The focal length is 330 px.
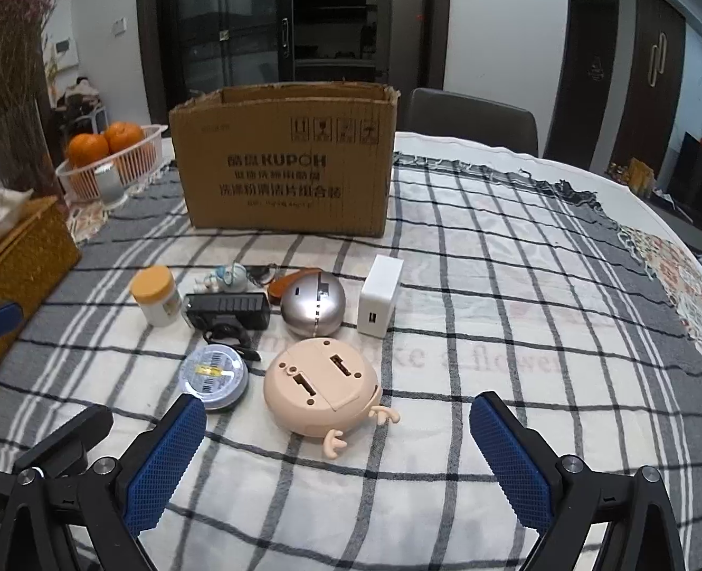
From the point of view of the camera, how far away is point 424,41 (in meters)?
1.257

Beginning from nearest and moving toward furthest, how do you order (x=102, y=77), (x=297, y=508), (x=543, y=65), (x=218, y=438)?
1. (x=297, y=508)
2. (x=218, y=438)
3. (x=543, y=65)
4. (x=102, y=77)

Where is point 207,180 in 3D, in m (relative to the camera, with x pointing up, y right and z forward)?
(0.115, -0.152, 0.314)

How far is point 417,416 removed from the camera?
0.662 feet

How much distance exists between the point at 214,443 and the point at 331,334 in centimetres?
12.1

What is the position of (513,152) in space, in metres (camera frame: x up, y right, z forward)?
(0.329, 0.400, 0.683)

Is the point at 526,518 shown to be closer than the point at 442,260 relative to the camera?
Yes

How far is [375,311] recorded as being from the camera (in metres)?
0.233

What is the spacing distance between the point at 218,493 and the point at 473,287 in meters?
0.275

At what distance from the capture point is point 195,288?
0.267 meters

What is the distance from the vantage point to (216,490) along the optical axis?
0.509 feet

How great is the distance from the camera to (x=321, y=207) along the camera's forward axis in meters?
0.330

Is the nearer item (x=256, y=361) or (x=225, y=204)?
(x=256, y=361)

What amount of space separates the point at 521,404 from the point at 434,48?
1.512 m

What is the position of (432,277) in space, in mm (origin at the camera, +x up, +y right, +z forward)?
(9, 79, 310)

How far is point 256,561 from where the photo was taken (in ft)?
0.410

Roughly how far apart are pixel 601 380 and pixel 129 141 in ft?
2.442

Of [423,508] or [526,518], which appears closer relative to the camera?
[526,518]

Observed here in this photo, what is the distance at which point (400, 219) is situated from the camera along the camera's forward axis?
388 millimetres

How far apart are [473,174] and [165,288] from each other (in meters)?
0.512

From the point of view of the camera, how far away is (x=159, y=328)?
0.247 meters

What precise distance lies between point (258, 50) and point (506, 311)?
5.542ft

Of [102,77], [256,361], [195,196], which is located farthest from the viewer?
[102,77]
